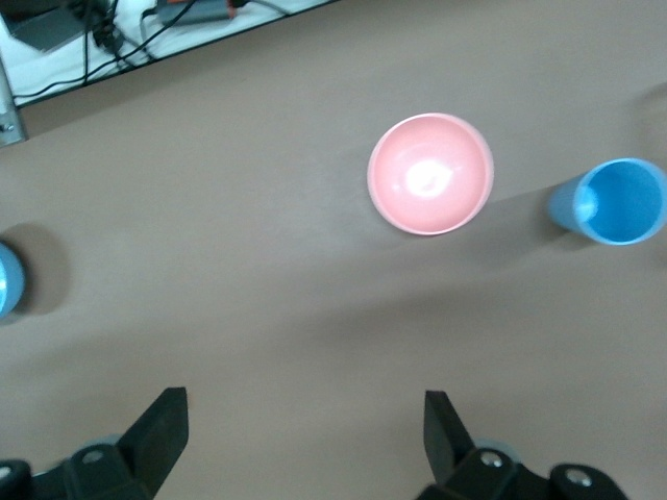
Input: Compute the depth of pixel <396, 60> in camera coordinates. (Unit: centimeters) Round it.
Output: around 50 cm
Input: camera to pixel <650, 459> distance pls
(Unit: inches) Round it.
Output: around 20 in
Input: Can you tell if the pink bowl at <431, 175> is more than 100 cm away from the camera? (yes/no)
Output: no
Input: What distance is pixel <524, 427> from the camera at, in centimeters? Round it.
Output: around 52 cm
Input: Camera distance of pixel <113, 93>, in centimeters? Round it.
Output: around 55 cm
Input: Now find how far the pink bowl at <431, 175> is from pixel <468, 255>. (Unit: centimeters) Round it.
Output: around 11 cm
